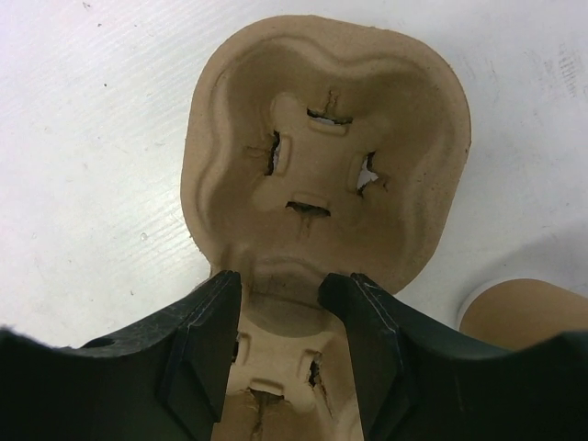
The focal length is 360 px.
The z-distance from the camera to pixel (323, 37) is 130 millimetres.
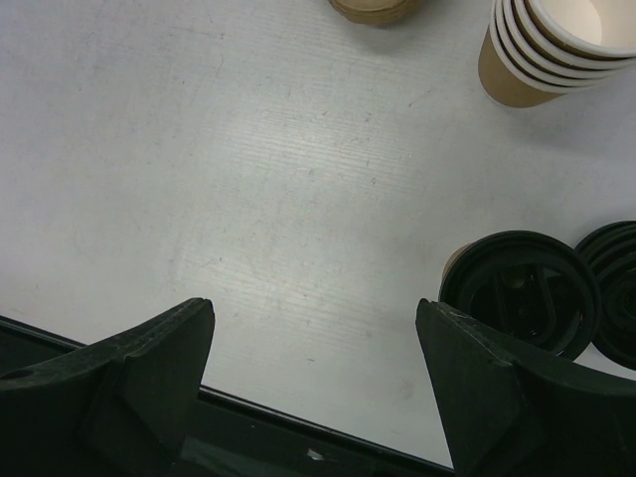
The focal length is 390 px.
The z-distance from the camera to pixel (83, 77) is 368 millimetres.
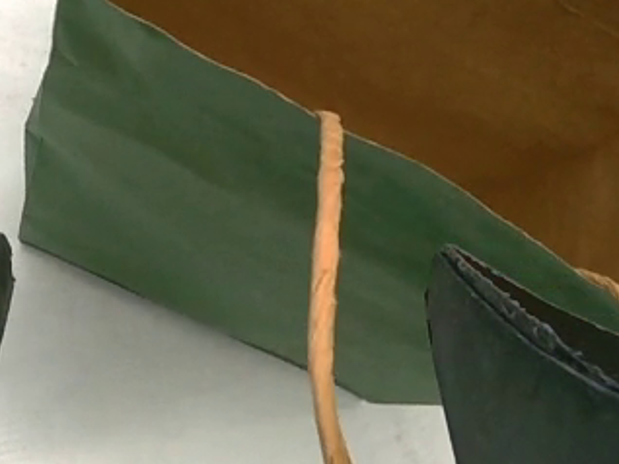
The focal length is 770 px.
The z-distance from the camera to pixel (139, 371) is 393 millimetres.
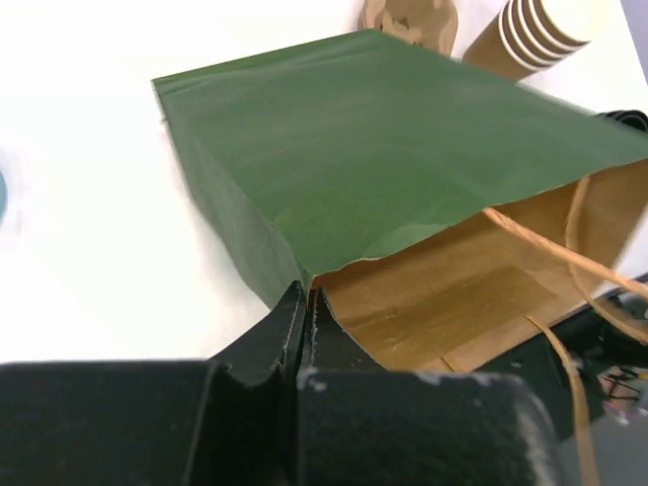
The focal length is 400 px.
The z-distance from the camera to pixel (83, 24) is 377 millimetres.
